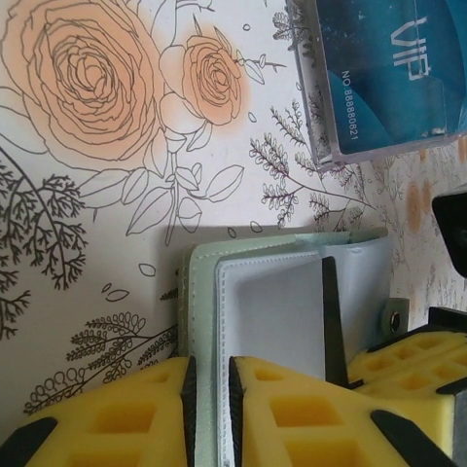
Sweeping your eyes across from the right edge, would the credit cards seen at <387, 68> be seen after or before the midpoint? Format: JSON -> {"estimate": "before"}
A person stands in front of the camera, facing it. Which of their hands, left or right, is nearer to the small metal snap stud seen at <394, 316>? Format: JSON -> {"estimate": "left"}
